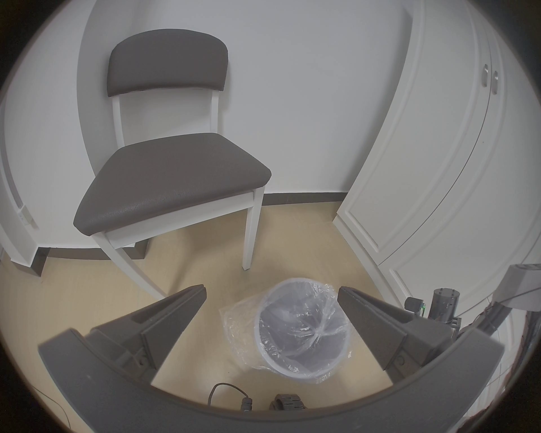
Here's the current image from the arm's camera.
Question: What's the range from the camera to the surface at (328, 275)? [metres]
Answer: Around 0.636 m

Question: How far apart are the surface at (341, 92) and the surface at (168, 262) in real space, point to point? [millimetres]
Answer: Around 1125 mm

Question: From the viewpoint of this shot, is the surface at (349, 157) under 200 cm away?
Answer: Yes

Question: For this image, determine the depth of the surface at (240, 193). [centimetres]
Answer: Around 31.0 cm

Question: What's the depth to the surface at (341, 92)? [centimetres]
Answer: Around 53.4 cm

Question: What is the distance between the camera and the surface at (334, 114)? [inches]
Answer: Around 24.2 in

